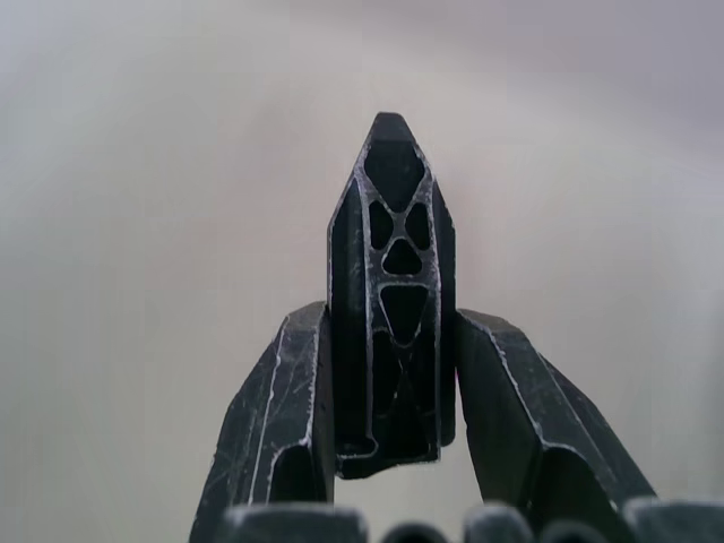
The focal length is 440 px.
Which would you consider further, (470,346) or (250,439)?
(470,346)

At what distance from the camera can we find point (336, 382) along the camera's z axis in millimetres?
84

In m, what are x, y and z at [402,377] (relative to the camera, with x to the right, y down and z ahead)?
(0.007, 0.021, 0.084)

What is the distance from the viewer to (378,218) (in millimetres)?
89

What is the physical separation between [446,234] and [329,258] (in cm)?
2.4

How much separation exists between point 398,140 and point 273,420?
0.062 metres

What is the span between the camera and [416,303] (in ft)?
0.282

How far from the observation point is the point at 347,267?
3.46 inches

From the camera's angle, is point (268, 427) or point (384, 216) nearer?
point (268, 427)

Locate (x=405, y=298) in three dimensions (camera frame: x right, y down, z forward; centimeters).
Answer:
(0.8, 0.6, 8.6)

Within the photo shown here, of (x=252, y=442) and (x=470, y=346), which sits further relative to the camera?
(x=470, y=346)

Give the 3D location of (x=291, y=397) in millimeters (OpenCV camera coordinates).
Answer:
(-10, 18, 63)

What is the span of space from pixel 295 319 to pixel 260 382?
0.018 meters

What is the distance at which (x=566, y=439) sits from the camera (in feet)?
0.193

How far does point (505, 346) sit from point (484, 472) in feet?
0.070

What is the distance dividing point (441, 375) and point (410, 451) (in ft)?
0.051

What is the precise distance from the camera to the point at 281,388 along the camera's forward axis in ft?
0.214

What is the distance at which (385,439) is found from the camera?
3.28 inches

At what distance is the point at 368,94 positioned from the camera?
176mm

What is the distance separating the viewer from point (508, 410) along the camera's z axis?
66 mm

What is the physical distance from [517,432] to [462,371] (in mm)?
22
